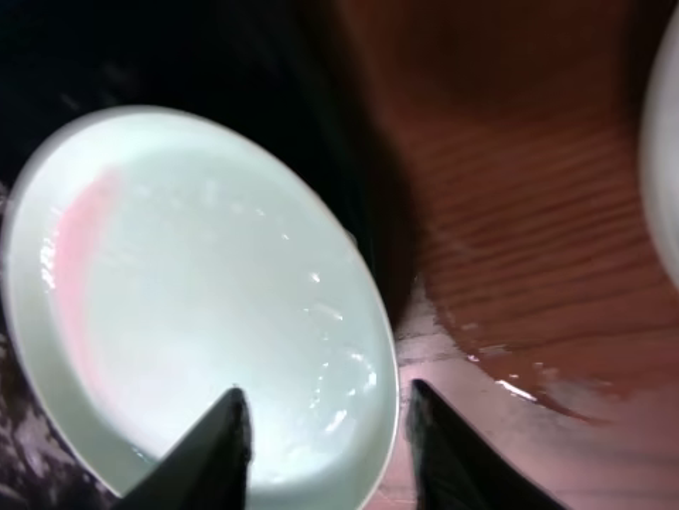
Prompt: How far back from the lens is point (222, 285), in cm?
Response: 18.8 centimetres

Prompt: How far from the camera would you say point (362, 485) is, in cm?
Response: 19.0 centimetres

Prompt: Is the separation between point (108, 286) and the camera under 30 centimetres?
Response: yes

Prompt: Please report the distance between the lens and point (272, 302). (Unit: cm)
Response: 18.5 centimetres

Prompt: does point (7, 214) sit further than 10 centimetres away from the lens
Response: yes

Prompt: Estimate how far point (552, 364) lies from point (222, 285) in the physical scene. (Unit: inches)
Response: 5.2 inches

